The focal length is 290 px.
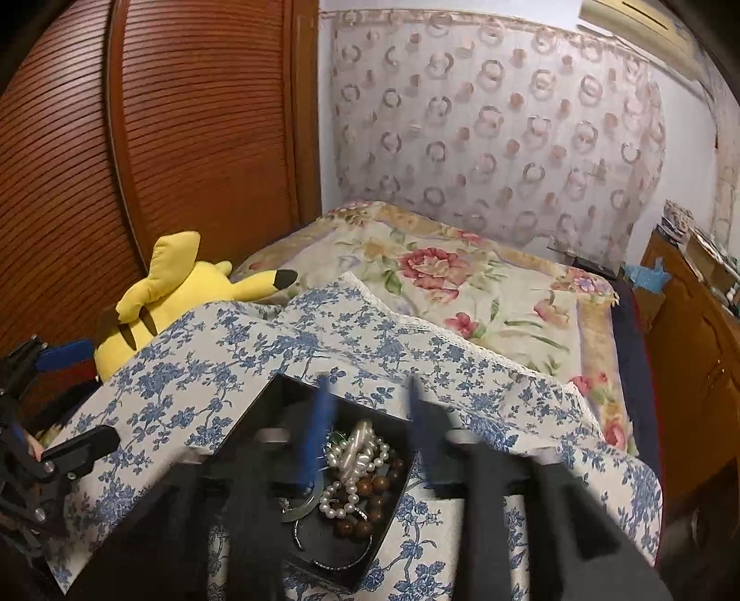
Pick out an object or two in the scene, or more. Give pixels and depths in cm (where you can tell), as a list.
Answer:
- plush (176, 296): 51.4 cm
- metal bangle (301, 509)

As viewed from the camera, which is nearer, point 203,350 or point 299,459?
point 299,459

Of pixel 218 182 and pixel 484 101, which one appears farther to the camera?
pixel 484 101

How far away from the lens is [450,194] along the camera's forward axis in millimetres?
1764

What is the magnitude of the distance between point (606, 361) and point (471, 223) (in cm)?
141.7

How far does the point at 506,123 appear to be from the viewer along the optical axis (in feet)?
4.260

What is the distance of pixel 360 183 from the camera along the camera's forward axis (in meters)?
2.014

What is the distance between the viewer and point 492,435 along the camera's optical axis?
234 millimetres

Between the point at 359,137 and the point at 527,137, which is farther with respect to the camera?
the point at 359,137

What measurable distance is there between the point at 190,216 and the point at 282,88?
0.628m

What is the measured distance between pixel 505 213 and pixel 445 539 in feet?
6.287

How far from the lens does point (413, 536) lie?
0.168m

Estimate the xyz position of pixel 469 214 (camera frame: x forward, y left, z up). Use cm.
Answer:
(178.6, -69.4, 67.1)

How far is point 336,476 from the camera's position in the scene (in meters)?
0.194

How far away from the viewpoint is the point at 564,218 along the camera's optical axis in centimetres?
145.9

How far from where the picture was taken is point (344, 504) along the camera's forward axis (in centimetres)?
17.3

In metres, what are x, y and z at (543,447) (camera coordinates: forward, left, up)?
(0.213, -0.168, -0.130)
